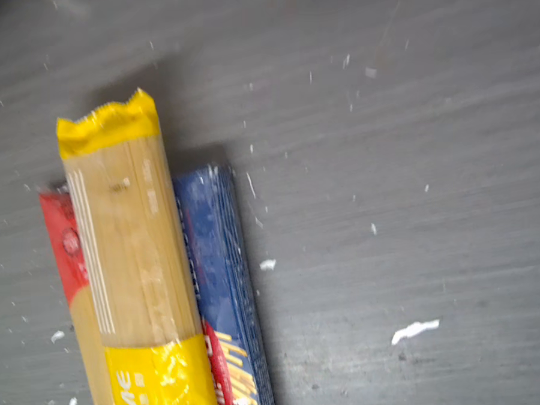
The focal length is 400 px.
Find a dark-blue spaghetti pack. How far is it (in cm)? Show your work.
Position in the image: (205, 190)
Edges: (213, 370), (265, 360)
Apparent size = √((265 − 213)² + (370 − 360)²) = 53 px
Actual size ≈ 3.9 cm
Distance = focal length × actual size / apparent size = 400 × 3.9 / 53 = 29.4 cm
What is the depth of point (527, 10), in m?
0.24
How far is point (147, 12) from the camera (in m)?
0.31
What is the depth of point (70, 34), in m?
0.33
